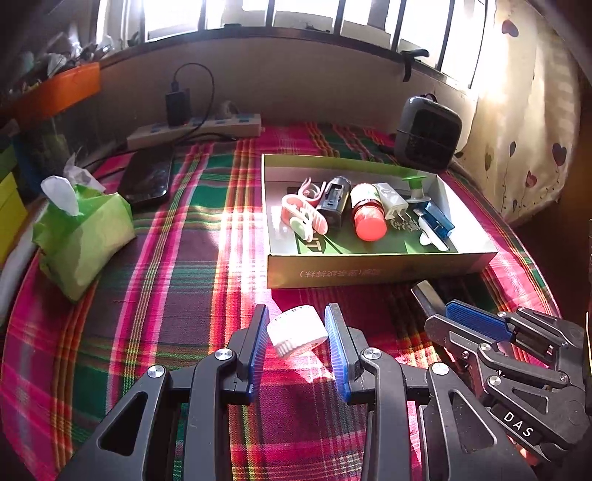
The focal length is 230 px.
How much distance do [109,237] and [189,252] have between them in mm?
76

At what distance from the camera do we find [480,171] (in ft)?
1.455

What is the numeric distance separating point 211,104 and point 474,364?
0.537 m

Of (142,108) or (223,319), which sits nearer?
(223,319)

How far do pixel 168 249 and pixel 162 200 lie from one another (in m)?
0.075

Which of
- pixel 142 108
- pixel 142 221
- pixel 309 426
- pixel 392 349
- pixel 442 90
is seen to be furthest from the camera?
pixel 442 90

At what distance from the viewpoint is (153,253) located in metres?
0.169

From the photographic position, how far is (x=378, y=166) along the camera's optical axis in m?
0.251

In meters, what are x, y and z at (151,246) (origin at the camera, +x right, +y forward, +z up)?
(-0.127, 0.174, 0.005)

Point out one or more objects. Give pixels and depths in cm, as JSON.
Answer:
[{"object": "blue translucent case", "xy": [439, 218], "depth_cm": 22.2}, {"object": "small grey fan", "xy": [427, 133], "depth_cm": 29.7}, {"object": "dark flat bar", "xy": [426, 296], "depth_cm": 14.2}, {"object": "plaid cloth", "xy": [167, 259], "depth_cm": 16.7}, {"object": "white plug adapter", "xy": [392, 202], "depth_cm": 21.9}, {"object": "red-capped bottle", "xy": [368, 217], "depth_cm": 18.2}]

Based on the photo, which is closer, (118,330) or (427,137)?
(118,330)

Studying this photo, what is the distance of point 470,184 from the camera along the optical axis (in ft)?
1.240

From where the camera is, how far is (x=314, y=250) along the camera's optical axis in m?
0.186

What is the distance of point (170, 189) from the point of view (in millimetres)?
231

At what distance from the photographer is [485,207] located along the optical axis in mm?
316

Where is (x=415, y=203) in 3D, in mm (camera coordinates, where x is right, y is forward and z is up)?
(143, 241, 57)

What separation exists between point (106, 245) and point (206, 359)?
14.9cm

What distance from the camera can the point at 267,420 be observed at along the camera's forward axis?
0.335ft
